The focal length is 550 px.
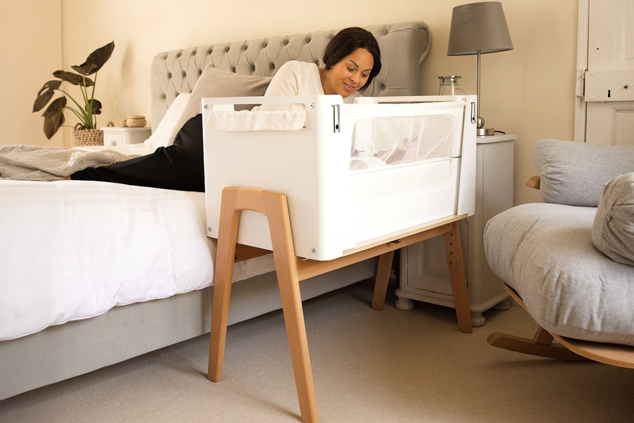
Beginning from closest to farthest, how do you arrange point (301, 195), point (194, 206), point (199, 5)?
1. point (301, 195)
2. point (194, 206)
3. point (199, 5)

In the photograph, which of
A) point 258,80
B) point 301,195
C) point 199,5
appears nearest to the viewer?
point 301,195

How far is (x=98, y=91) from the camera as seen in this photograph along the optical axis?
396 centimetres

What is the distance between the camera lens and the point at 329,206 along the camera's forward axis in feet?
3.76

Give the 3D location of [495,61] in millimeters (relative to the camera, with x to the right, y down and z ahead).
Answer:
(665, -560, 2045)

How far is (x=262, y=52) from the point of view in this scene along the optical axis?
2588 mm

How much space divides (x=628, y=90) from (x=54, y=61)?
12.8ft

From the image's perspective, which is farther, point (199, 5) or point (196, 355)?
point (199, 5)

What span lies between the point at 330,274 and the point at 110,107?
2675 mm

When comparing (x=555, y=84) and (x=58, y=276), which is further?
(x=555, y=84)

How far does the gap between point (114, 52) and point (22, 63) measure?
2.63 ft

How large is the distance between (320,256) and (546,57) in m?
1.29

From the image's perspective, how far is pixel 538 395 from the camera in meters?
1.33

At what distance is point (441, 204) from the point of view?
60.8 inches

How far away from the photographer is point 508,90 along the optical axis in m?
2.03

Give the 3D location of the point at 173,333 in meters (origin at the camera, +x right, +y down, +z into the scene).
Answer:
(-0.37, 0.32, 1.43)

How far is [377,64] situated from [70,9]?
10.3ft

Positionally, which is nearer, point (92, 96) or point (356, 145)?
point (356, 145)

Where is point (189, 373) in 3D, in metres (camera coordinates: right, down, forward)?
(-0.35, 0.44, 1.50)

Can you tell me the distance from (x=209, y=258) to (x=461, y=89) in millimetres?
1115

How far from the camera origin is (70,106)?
165 inches

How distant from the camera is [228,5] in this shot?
2930 mm

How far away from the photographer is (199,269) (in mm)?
1408
